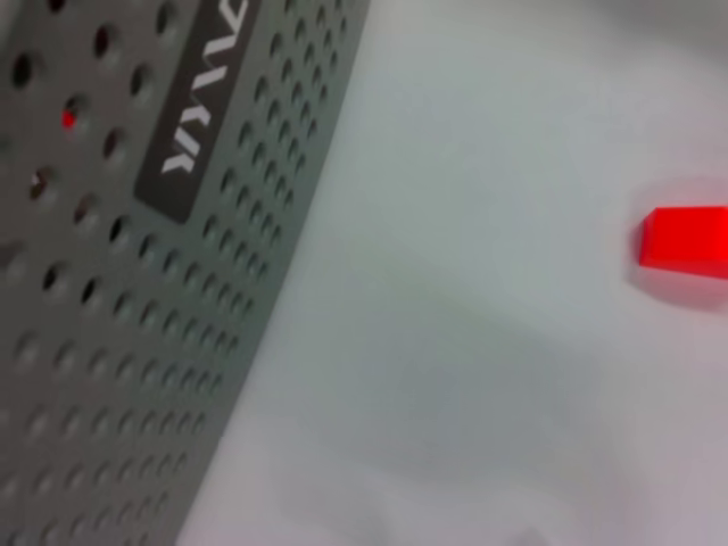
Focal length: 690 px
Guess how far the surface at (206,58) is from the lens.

0.115 meters

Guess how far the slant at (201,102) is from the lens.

0.118 meters

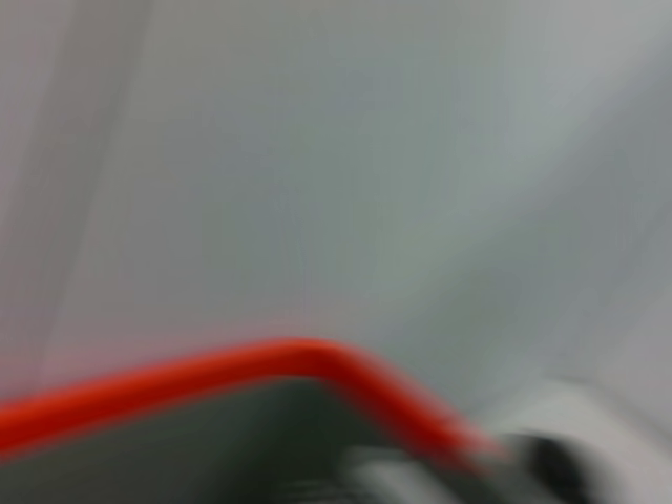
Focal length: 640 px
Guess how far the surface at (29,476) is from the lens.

0.291 meters

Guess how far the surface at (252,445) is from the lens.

0.398 meters

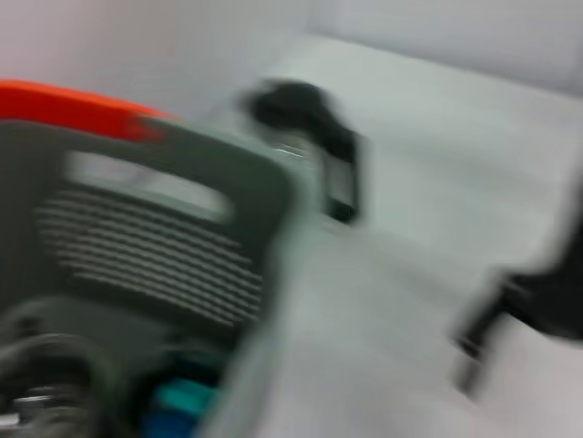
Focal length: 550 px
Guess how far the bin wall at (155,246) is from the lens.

0.389 meters

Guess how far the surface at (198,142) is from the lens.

0.317 meters

